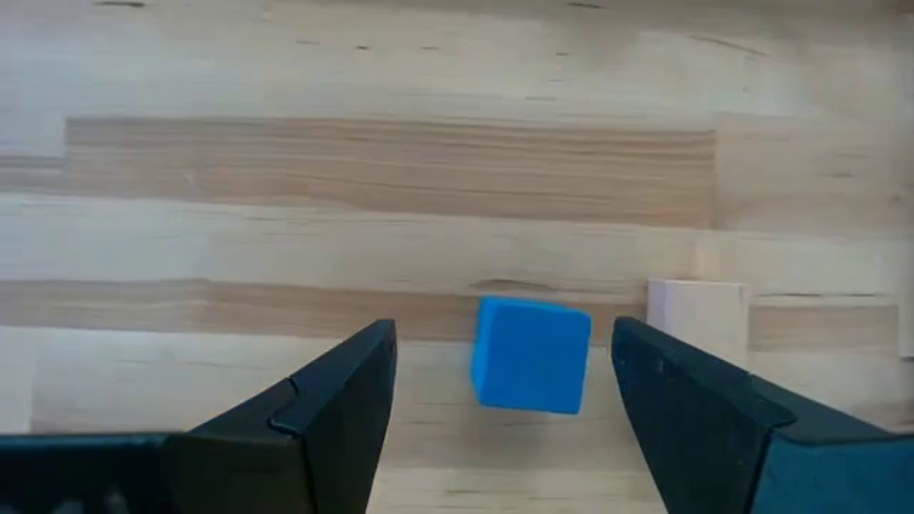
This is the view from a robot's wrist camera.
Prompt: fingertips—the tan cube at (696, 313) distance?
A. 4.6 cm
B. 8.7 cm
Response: B

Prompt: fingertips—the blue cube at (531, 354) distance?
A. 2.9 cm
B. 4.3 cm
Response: A

